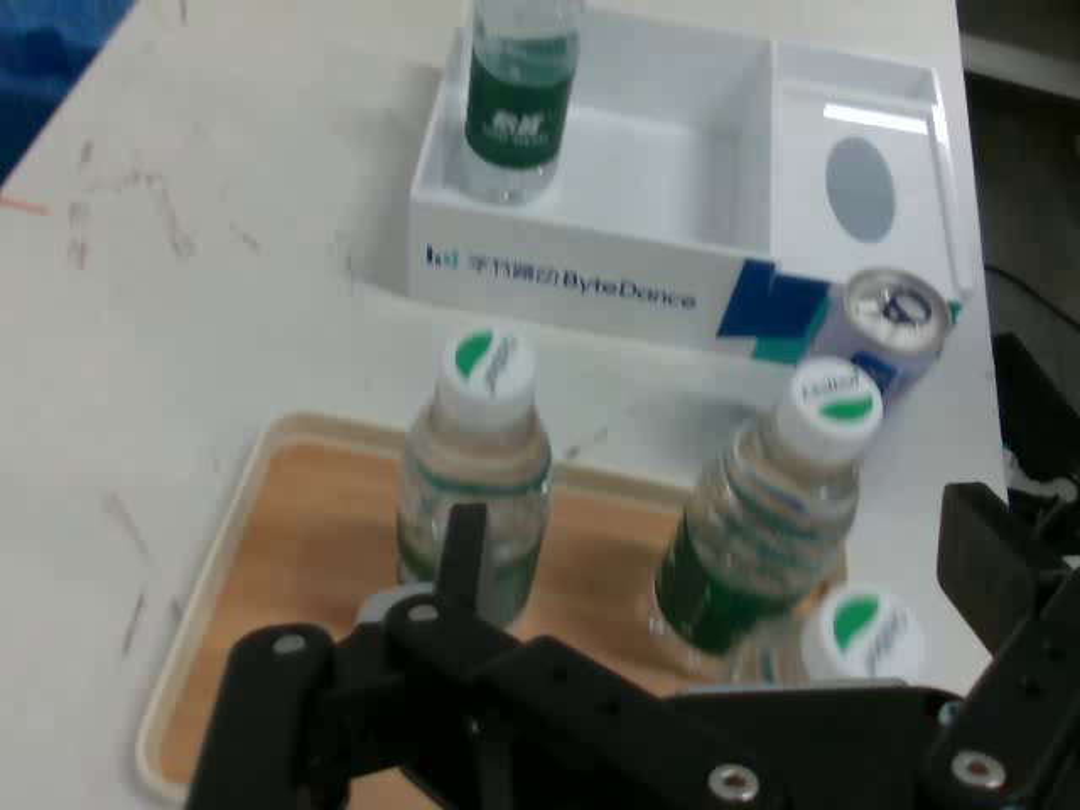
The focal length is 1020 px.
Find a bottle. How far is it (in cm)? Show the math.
Location: (478, 448)
Edges: (404, 451), (549, 488)
Size in pixels = √((549 − 404)² + (488 − 451)²) = 150 px
Real size ≈ 5.2 cm
Depth = focal length × real size ÷ size in pixels = 1020 × 5.2 ÷ 150 = 35.4 cm
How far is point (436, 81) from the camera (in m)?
0.685
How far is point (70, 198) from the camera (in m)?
0.581
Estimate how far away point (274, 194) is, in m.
0.602
